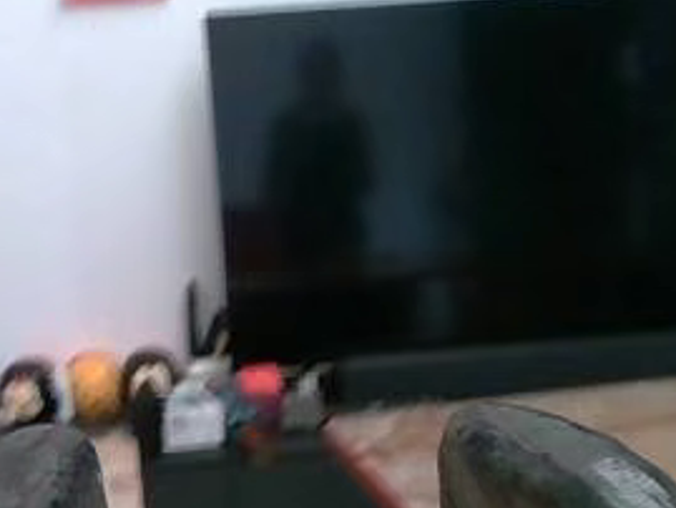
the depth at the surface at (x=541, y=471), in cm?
~8 cm
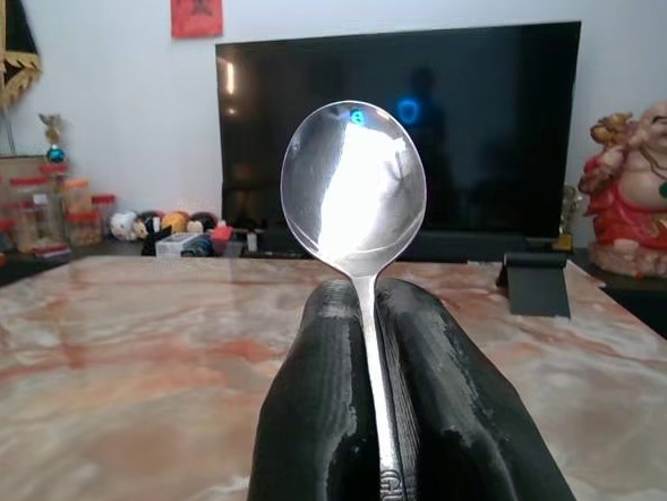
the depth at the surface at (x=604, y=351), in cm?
~44 cm
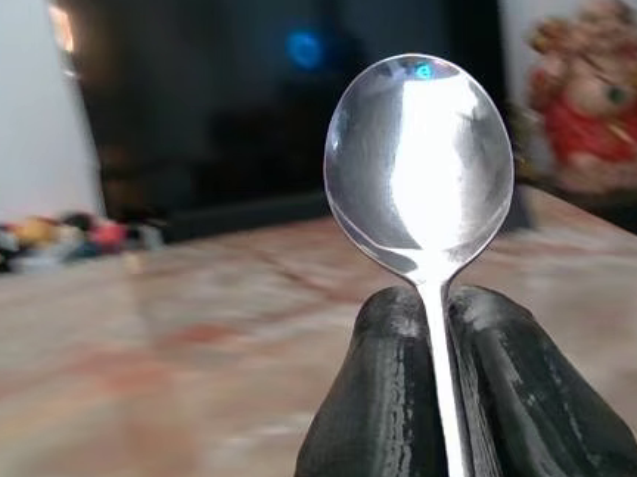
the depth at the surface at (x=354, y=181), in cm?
~13 cm
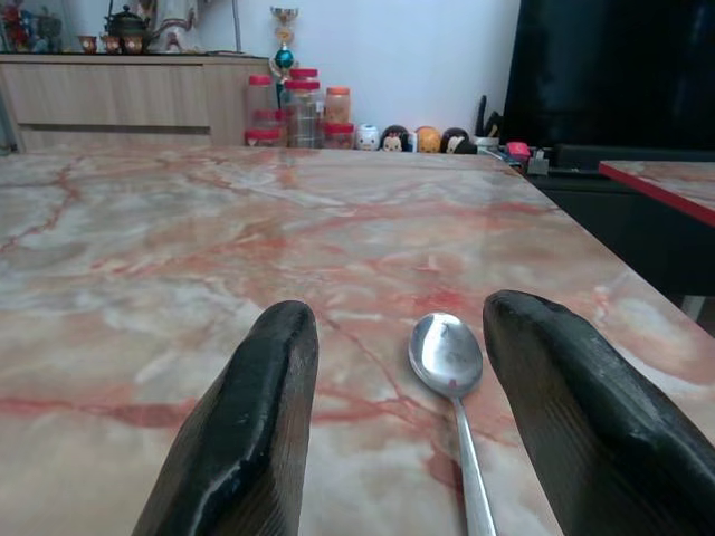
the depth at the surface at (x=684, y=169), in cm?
~80 cm
